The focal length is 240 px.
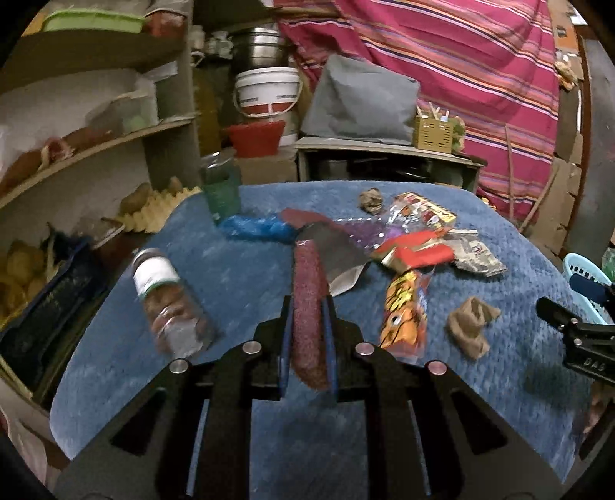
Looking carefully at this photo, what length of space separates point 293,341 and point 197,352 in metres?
0.144

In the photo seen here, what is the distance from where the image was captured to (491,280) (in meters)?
0.248

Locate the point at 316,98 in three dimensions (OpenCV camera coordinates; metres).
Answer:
(0.037, -0.634, 0.888)

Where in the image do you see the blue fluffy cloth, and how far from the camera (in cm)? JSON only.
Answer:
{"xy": [238, 269], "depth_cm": 29.4}

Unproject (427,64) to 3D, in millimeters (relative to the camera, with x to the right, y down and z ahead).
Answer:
(609, -919, 829)

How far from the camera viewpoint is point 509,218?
115.8 cm

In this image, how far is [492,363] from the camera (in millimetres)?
151

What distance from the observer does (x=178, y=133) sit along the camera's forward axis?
2.247 feet

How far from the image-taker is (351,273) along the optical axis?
245 mm

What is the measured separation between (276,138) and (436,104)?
0.872 metres

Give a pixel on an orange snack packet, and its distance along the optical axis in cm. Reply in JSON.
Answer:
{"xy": [404, 312], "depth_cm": 19.3}

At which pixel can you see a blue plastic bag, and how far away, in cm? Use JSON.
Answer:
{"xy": [258, 227], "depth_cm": 33.3}

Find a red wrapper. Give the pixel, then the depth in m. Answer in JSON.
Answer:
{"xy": [415, 254], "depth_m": 0.254}

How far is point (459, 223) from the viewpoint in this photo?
1.241ft

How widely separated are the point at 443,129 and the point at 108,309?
43.00 inches

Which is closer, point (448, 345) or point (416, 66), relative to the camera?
point (448, 345)

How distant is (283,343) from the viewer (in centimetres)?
8.1

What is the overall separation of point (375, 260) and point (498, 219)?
33.2 centimetres

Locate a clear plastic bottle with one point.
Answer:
(169, 304)

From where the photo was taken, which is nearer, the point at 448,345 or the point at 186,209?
the point at 448,345

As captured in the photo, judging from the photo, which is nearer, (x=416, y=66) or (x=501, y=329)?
(x=501, y=329)

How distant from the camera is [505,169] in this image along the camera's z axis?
3.460 ft

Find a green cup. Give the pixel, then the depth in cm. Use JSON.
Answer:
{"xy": [221, 189], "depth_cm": 32.5}
